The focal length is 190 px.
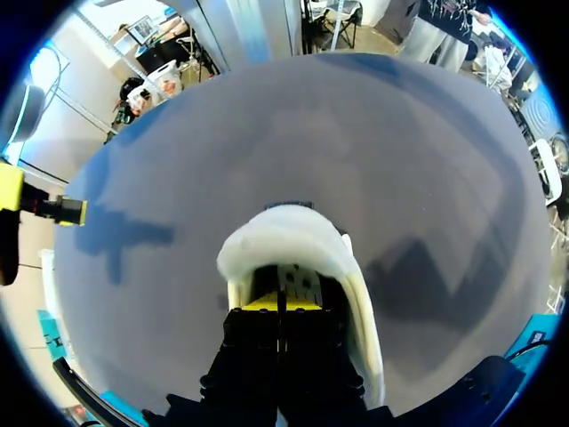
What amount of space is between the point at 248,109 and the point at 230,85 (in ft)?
0.250

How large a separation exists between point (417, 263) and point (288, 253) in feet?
0.508

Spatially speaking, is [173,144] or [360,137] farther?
[173,144]

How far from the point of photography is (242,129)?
0.207 m

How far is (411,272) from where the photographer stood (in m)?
0.149

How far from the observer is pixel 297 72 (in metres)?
0.219

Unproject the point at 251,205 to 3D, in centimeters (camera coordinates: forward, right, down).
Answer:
(18.5, -3.1, -1.2)

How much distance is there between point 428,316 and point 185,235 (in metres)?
0.284

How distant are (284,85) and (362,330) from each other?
279 millimetres

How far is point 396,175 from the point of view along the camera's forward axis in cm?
17.0

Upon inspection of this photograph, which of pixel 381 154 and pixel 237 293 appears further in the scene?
pixel 381 154

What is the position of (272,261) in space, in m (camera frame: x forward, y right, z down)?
(0.076, -0.004, 0.018)

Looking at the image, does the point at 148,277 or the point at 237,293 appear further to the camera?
the point at 148,277

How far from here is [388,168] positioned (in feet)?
0.568

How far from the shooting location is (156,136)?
23.3cm

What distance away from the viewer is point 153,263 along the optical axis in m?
0.189

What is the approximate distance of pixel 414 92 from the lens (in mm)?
190
